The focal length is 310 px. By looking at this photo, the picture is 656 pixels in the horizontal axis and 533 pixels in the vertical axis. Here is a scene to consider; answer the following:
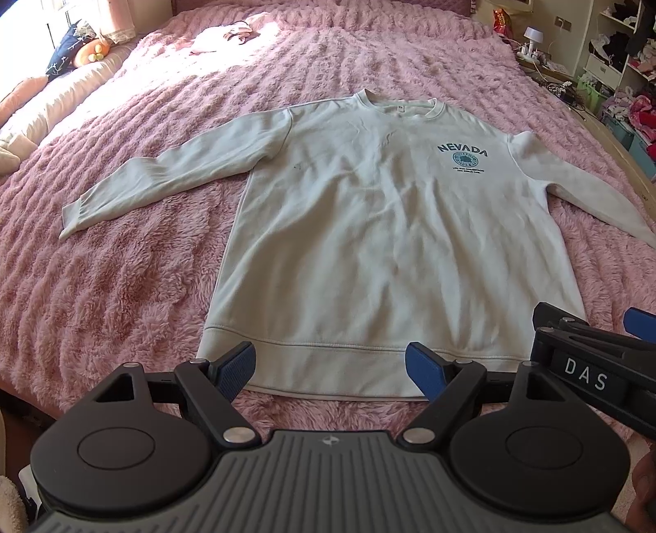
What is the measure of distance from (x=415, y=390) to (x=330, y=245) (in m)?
0.194

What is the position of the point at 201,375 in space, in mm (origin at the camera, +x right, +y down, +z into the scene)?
(-41, 33, 88)

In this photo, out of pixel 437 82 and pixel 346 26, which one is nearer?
pixel 437 82

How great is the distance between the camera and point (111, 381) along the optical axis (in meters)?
0.074

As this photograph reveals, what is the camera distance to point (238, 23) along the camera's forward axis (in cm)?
118.4

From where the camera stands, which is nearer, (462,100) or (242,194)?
(242,194)

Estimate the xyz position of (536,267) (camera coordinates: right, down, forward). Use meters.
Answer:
(0.282, -0.008, 0.347)

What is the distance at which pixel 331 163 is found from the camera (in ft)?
1.528

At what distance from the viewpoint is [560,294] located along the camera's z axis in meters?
0.322

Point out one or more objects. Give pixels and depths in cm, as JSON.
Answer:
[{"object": "cuff", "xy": [71, 219], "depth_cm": 40.2}]

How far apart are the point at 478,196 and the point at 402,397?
1.065 feet

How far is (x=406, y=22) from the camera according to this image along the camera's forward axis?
3.883ft

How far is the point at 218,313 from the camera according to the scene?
301 millimetres

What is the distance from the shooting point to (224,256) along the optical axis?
355 millimetres

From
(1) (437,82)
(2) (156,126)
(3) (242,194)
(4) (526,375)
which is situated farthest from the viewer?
(1) (437,82)

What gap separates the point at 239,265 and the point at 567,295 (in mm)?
422

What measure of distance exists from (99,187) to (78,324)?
29.6 cm

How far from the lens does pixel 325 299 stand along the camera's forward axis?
13.01 inches
